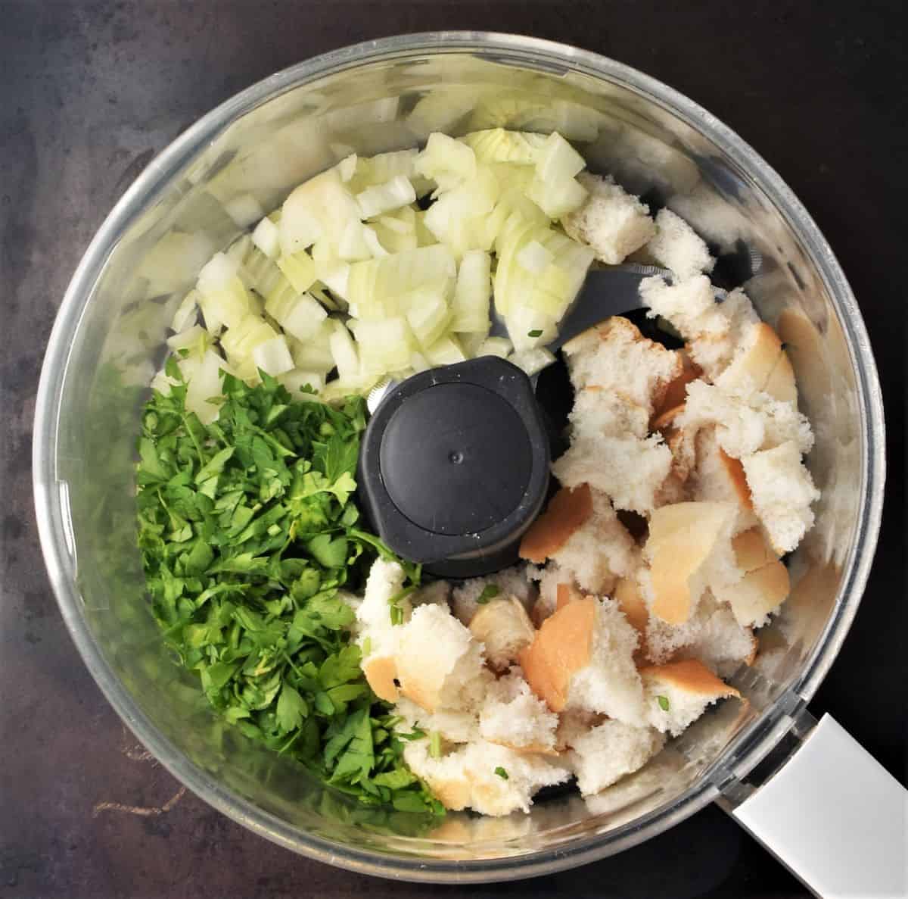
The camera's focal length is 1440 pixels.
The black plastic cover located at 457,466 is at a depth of 311 millimetres.
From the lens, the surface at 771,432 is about 329 millimetres away.
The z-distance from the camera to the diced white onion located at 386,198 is 343 millimetres.
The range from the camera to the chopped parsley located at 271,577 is 324 millimetres.
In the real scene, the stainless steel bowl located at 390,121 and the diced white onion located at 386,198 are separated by 19 millimetres, point to point.
